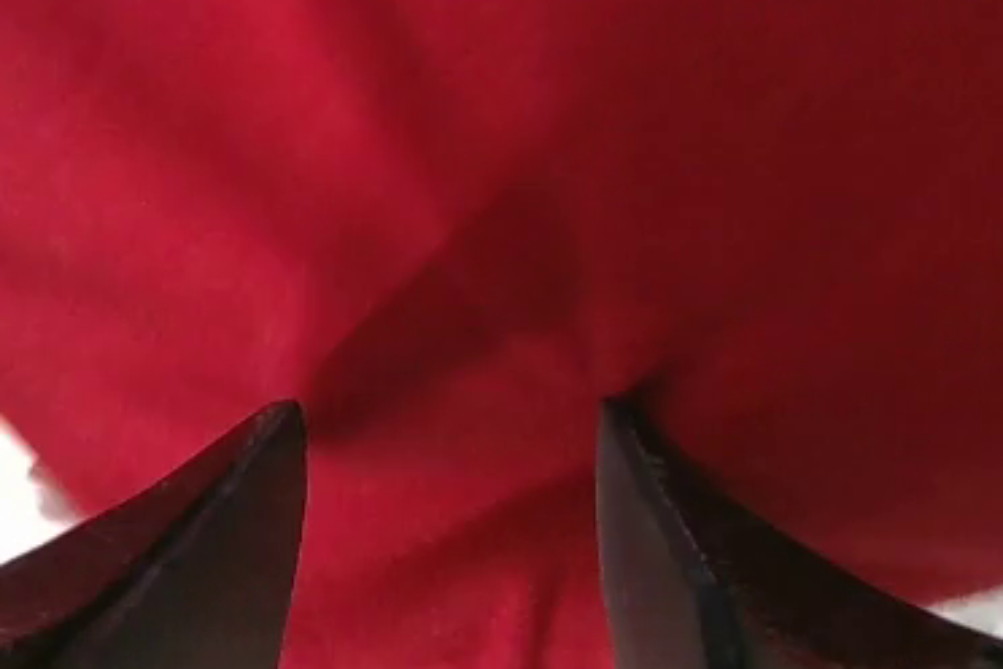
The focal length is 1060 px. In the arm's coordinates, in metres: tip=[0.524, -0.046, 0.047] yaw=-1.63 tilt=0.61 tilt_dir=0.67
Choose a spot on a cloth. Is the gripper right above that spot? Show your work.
Cloth: pixel (796, 49)
Spot straight below the gripper: (466, 410)
Gap right in the image ~ 0.040 m
Gap up in the image ~ 0.054 m
Image right, in the arm's axes = (cos(yaw), sin(yaw)) = (cos(-1.63), sin(-1.63)) = (-0.059, -0.998)
Image up, in the arm's axes = (-sin(yaw), cos(yaw)) = (0.998, -0.059)
Move = gap right * image right + gap up * image up = 0.040 * (-0.059, -0.998) + 0.054 * (0.998, -0.059) = (0.052, -0.043) m
Goal = tip + move = (0.524, -0.046) + (0.052, -0.043) = (0.576, -0.089) m
Length of the move = sqrt(0.052**2 + (-0.043)**2) = 0.067 m
Lined up (within 0.02 m)? 0.067 >= 0.02, so no
